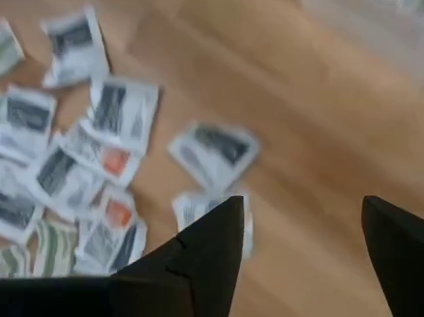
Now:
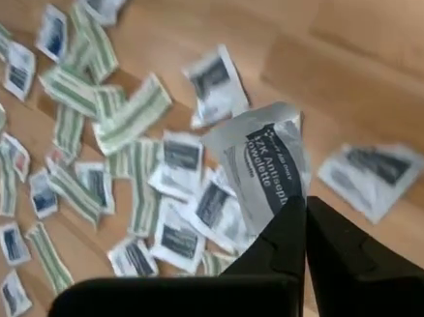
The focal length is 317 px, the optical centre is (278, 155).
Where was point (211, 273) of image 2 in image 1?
[46, 244]
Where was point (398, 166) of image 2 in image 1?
[238, 147]
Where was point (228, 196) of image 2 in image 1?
[75, 163]
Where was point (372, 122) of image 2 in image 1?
[222, 105]
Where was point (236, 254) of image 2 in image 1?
[76, 225]
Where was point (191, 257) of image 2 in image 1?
[23, 227]
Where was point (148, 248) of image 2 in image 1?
out of view
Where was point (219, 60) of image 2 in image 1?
[84, 21]
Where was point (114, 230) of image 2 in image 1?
out of view
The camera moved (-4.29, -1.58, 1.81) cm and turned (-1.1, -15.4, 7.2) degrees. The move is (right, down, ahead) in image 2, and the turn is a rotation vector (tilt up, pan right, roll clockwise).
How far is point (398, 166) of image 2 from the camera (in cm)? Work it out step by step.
In image 1: (238, 147)
Lens distortion: small
Corrected for the turn = (238, 147) rotated by (1.1, 15.4, -7.2) degrees = (322, 141)
Shift in x = 322 - 398 = -76 px
Pixels from centre = 322 - 278 = 44 px
Depth = (focal length * move right - pixels from centre * move ahead) / shift = (317 * (-4.29) - 44 * 1.81) / (-76) = (-1359.93 - 79.64) / (-76) = -1439.57 / (-76) = 18.9 cm
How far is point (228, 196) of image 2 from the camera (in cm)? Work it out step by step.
In image 1: (75, 163)
Lens distortion: small
Corrected for the turn = (75, 163) rotated by (1.1, 15.4, -7.2) degrees = (181, 174)
Shift in x = 181 - 228 = -47 px
Pixels from centre = 181 - 278 = -97 px
Depth = (focal length * move right - pixels from centre * move ahead) / shift = (317 * (-4.29) - (-97) * 1.81) / (-47) = (-1359.93 - (-175.57)) / (-47) = -1184.36 / (-47) = 25.2 cm
